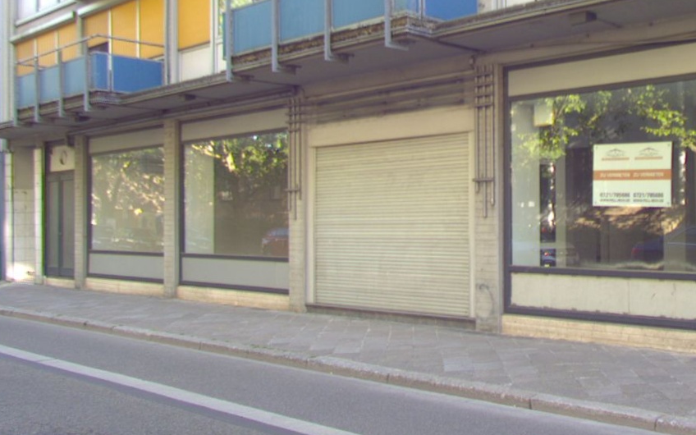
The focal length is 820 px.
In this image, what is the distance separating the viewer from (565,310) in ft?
31.3

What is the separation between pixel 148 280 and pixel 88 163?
3654mm

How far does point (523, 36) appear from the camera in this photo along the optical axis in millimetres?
9508

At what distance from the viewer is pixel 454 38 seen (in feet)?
31.7

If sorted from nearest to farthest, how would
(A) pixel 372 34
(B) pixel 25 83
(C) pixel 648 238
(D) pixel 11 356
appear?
(A) pixel 372 34, (D) pixel 11 356, (B) pixel 25 83, (C) pixel 648 238

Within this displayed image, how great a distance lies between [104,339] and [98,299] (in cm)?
541

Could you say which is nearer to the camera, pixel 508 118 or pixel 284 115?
pixel 508 118

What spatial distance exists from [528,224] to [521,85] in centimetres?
176

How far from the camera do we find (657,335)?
860 cm

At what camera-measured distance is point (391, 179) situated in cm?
1187

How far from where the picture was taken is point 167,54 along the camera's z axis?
16.4 meters

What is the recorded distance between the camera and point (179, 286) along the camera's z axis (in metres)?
16.4

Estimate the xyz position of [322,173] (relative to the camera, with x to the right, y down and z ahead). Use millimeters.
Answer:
(-377, -676, 13051)

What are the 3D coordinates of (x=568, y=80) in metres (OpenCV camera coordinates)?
(2.64, -1.59, 9.53)

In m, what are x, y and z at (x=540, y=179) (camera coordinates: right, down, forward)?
(2.57, -0.49, 10.66)

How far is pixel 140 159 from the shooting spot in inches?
773

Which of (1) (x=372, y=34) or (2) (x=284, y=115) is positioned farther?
(2) (x=284, y=115)

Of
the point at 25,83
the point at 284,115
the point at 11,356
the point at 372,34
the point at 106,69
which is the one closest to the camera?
the point at 372,34

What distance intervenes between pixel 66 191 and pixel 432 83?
12.0m

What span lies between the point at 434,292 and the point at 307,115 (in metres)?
3.77

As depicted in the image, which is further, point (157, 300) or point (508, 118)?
point (157, 300)

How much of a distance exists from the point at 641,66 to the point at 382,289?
16.3 ft

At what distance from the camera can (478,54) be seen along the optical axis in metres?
10.5
